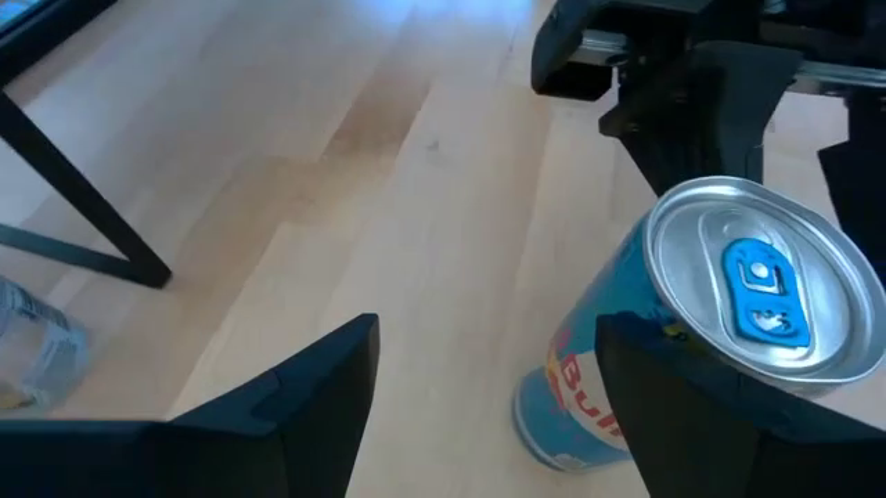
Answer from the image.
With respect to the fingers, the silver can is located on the right.
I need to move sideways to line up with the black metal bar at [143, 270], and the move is 6 inches left.
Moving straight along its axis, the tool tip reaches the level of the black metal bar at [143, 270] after 4 inches.
